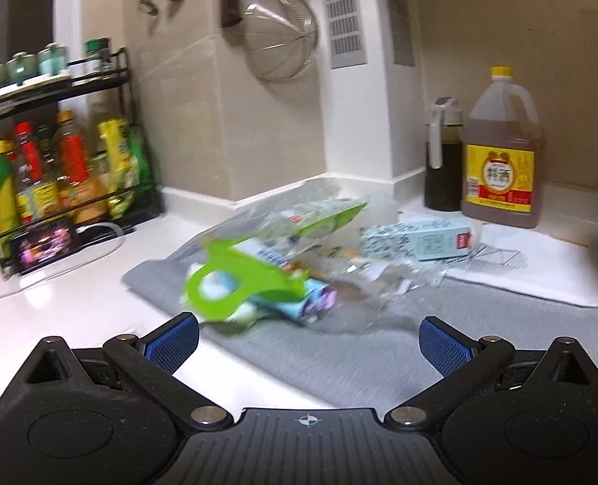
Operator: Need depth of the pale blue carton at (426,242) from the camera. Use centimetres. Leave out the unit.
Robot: 38.0
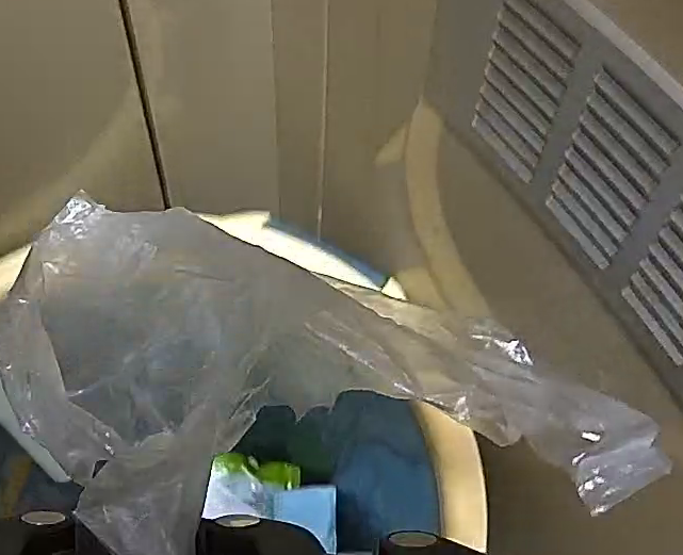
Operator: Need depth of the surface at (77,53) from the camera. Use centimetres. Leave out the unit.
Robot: 31.3
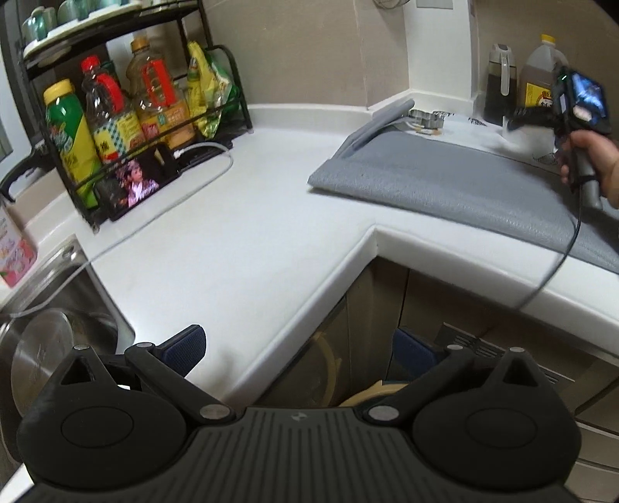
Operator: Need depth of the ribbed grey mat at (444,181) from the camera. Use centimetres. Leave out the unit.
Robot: 30.7
